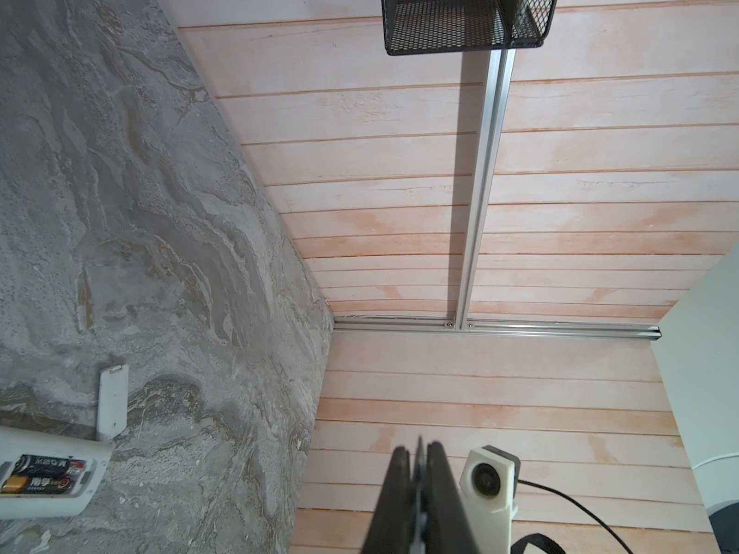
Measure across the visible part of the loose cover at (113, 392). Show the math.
True span ≈ 6.3 cm
Opposite edges: (110, 439), (115, 366)
Span in the image = √((115 - 110)² + (439 - 366)²) = 73 px
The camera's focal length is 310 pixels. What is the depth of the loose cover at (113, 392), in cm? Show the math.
Distance = focal length × true span / span in the image = 310 × 6.3 / 73 = 26.8 cm
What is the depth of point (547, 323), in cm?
91.6
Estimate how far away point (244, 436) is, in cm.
48.3
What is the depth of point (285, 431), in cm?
62.0
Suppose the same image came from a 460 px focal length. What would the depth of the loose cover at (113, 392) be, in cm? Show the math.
Distance = focal length × true span / span in the image = 460 × 6.3 / 73 = 39.7 cm
